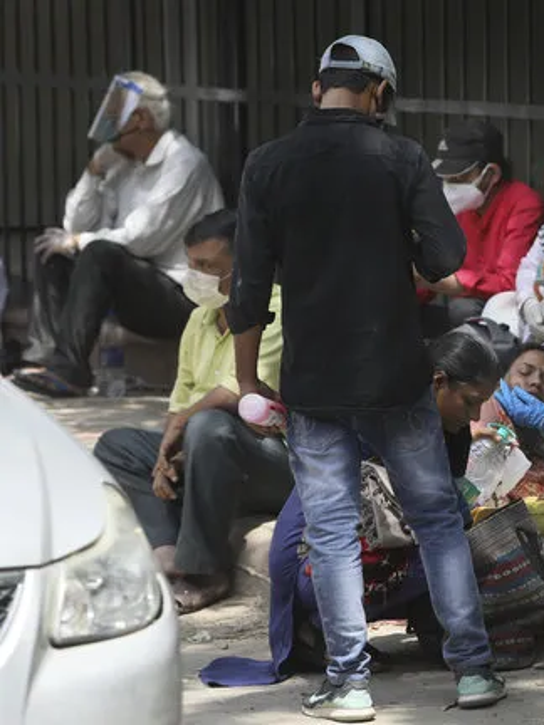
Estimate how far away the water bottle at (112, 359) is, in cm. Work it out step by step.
Edges: (112, 321), (112, 397)
True size ≈ 37.5 cm
Size in pixels = 397 − 321 = 76 px
Focal length ≈ 3130 px
Distance = focal length × true size ÷ size in pixels = 3130 × 37.5 ÷ 76 = 1544.4 cm
